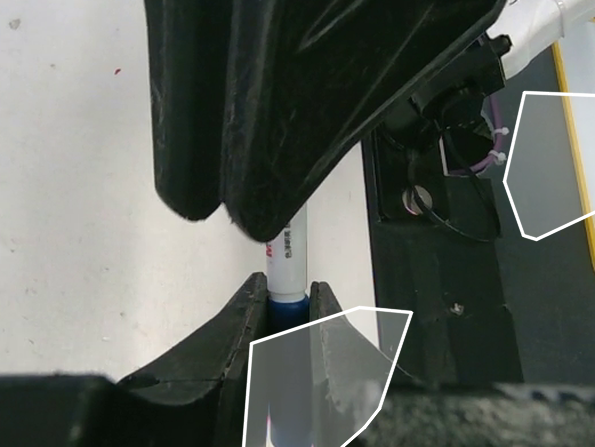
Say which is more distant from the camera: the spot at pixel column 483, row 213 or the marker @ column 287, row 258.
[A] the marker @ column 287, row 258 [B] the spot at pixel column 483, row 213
[B] the spot at pixel column 483, row 213
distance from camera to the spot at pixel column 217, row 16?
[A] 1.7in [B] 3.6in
[B] 3.6in
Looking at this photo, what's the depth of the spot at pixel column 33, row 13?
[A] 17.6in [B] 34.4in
[A] 17.6in
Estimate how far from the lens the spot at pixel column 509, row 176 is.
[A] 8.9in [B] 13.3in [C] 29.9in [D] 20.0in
[D] 20.0in
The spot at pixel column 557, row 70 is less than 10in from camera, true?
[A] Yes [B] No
[B] No
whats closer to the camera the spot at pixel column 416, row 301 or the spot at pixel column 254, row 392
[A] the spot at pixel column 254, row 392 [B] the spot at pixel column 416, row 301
[A] the spot at pixel column 254, row 392
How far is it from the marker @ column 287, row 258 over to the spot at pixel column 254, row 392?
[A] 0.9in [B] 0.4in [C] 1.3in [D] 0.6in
[C] 1.3in
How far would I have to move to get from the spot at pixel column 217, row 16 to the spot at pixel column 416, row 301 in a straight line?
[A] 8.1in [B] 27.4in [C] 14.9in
[C] 14.9in
